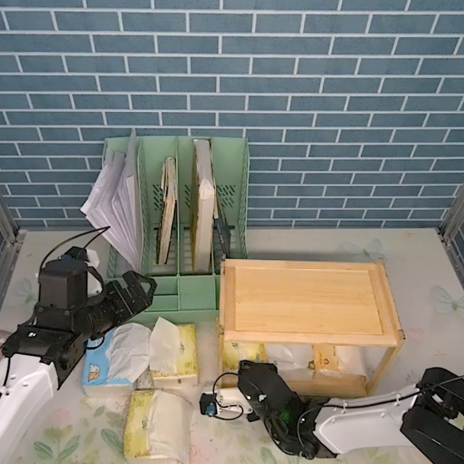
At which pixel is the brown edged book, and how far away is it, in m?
(170, 203), 1.011 m
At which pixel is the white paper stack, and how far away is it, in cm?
(112, 203), 92.3 cm
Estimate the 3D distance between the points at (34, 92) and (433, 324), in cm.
102.2
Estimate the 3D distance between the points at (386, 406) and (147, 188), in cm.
79.1
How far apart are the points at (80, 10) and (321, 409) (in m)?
0.81
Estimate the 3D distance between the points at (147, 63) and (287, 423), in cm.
72.7
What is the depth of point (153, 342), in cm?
93.6
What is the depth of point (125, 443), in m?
0.84
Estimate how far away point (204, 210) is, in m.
0.97
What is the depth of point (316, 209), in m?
1.23
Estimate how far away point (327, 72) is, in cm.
94.2
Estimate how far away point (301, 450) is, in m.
0.68
